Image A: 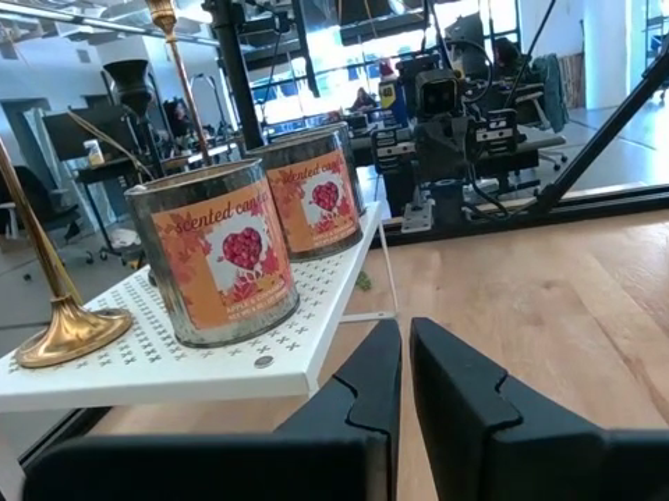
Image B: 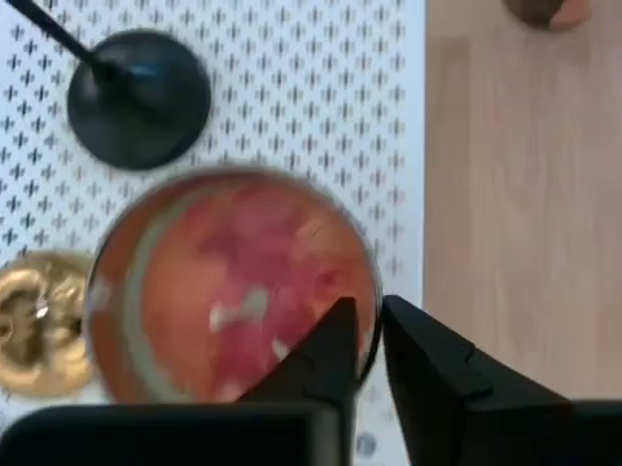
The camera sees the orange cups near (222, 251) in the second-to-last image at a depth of 9.0 inches.
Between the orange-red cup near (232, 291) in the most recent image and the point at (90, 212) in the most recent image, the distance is 4.7 inches.
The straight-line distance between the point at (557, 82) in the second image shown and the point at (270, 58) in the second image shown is 9.8 inches.
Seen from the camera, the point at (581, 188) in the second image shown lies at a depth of 12.1 inches.
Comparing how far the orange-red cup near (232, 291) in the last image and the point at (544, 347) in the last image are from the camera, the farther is the point at (544, 347) in the last image.
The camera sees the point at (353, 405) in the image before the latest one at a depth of 2.5 inches.
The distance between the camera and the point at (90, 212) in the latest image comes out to 7.7 inches.
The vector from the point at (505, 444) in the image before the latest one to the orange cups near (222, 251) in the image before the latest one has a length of 7.6 inches.
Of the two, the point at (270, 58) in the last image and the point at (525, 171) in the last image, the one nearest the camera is the point at (270, 58) in the last image.
